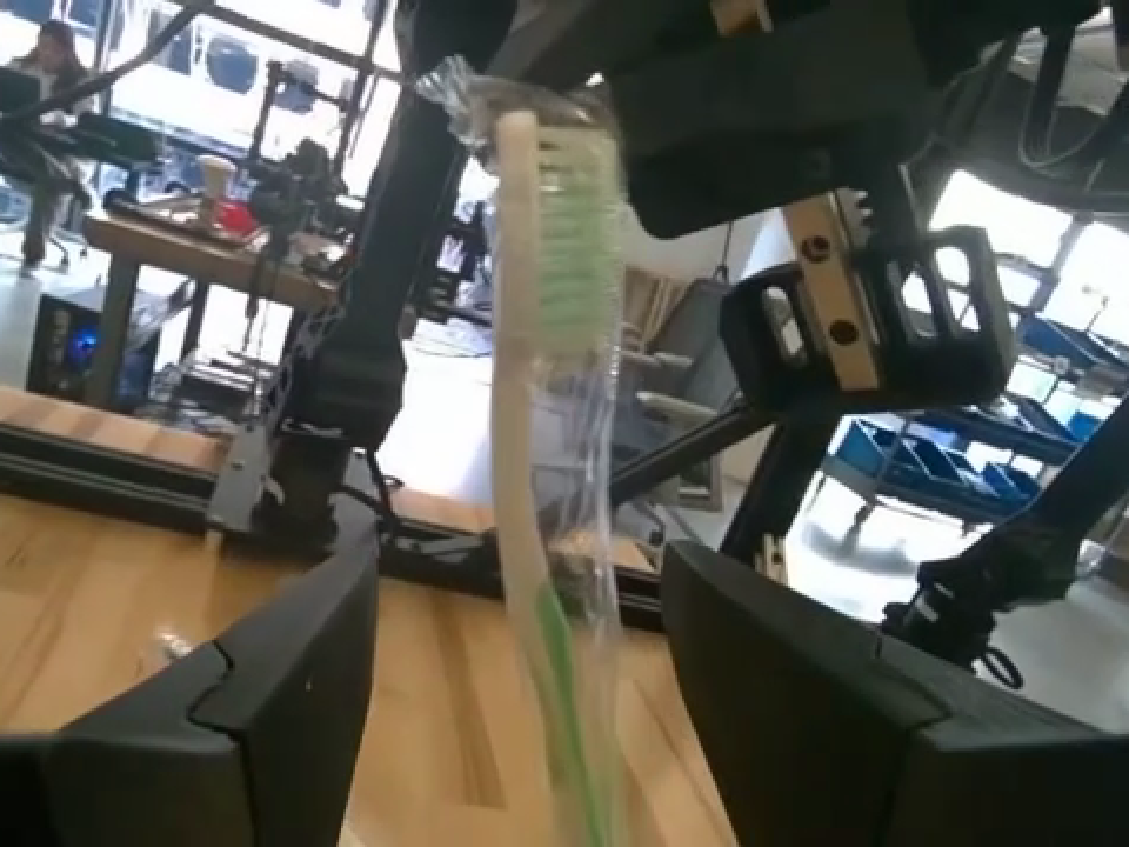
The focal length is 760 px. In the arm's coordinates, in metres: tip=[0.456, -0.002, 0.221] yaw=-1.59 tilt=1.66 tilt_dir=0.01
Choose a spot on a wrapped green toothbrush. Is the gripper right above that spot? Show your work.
Wrapped green toothbrush: pixel (553, 448)
Spot straight below the gripper: (529, 563)
Gap right in the picture ≈ -0.003 m
Gap up in the picture ≈ -0.003 m
Picture right, in the arm's axes = (cos(yaw), sin(yaw)) = (cos(-1.59), sin(-1.59)) = (-0.019, -1.000)
Picture up, in the arm's axes = (-sin(yaw), cos(yaw)) = (1.000, -0.019)
Move = gap right * picture right + gap up * picture up = -0.003 * (-0.019, -1.000) + (-0.003) * (1.000, -0.019) = (-0.003, 0.003) m
New position = tip + move = (0.456, -0.002) + (-0.003, 0.003) = (0.453, 0.001) m
Length of the move = sqrt((-0.003)^2 + 0.003^2) = 0.004 m
Lined up (within 0.02 m)? 0.004 < 0.02, so yes
